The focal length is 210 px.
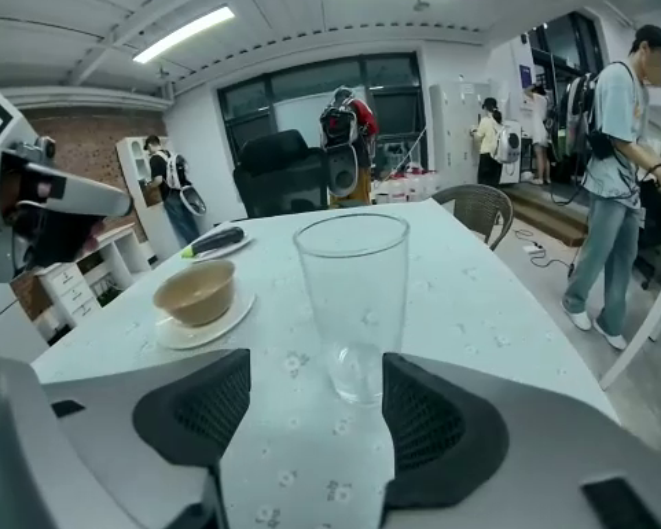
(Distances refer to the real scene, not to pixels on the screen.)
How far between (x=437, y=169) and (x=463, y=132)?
694 mm

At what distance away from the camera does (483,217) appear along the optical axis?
0.985 meters

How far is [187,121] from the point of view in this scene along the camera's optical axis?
2.767m

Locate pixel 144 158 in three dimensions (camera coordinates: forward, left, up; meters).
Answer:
(2.196, 2.738, 1.550)

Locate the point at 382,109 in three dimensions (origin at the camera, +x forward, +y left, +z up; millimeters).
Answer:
(2895, -899, 2539)

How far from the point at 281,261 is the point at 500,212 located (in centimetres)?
113.3

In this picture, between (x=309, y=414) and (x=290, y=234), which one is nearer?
(x=309, y=414)

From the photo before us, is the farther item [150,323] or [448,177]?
[448,177]

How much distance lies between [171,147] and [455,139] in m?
4.664

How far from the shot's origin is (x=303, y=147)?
3.044 ft

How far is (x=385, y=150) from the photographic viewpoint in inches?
125.51

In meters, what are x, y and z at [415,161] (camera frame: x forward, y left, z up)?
(3.235, -1.487, 1.751)

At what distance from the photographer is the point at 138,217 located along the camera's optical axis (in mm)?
2350

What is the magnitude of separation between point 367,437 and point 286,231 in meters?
0.463

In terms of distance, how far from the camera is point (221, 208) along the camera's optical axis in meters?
3.529

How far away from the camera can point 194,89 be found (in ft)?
8.236

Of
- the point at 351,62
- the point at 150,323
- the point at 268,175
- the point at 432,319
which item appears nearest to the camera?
the point at 432,319

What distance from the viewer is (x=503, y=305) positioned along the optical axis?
199 millimetres

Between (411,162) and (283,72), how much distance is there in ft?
8.795

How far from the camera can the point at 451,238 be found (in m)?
0.352

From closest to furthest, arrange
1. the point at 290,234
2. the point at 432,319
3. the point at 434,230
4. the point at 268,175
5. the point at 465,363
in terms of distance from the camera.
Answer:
1. the point at 465,363
2. the point at 432,319
3. the point at 434,230
4. the point at 290,234
5. the point at 268,175

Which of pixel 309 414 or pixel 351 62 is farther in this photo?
pixel 351 62

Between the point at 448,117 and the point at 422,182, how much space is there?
100.8 cm
